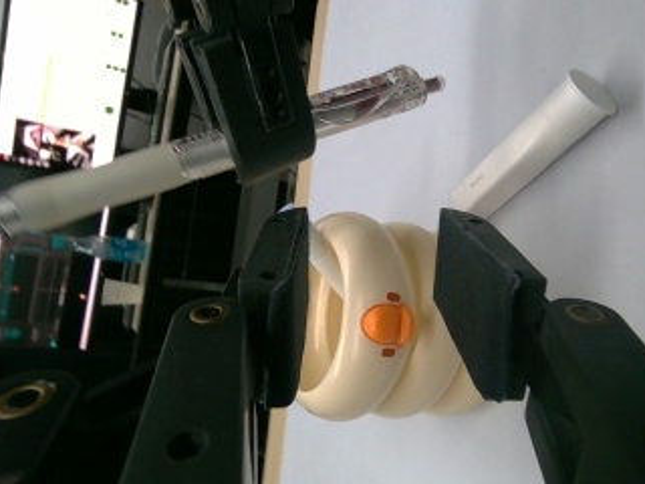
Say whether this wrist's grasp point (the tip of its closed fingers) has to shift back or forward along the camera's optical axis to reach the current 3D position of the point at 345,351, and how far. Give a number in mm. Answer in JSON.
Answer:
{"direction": "forward", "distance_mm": 69}

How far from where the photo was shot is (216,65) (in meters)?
0.099

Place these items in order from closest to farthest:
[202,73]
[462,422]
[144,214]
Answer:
1. [202,73]
2. [462,422]
3. [144,214]

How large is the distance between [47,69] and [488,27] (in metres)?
1.517

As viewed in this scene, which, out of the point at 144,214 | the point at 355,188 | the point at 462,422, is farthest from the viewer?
the point at 144,214

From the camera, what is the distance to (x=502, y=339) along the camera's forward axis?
66 mm

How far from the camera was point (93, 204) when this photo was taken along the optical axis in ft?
0.367

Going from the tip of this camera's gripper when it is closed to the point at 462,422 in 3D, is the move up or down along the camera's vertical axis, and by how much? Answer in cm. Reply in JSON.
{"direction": "down", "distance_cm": 9.6}

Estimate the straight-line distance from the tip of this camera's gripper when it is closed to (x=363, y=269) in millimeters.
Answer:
74

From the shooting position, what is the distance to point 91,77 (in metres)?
1.423

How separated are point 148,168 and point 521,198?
189mm

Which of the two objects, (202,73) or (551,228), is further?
(551,228)

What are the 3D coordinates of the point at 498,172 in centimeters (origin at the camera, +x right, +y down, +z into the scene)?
(9.0, -3.5, 21.8)

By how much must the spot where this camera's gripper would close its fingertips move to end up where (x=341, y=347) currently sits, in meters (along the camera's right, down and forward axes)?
(-0.008, 0.038, 0.070)

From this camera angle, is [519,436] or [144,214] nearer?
[519,436]

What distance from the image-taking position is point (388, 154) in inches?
13.91

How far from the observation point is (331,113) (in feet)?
0.450

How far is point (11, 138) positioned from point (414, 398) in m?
1.602

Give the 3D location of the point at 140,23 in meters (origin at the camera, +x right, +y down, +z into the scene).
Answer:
(-0.598, -0.720, 1.455)

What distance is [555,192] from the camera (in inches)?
8.26

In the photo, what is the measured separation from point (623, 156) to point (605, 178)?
0.012m

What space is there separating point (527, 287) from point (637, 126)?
0.165 m

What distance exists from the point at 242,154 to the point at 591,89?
6.32 inches

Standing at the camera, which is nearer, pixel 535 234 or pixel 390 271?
pixel 390 271

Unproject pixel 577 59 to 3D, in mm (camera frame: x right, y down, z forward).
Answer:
(126, -90, 209)

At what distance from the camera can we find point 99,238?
1193mm

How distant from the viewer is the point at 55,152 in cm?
143.3
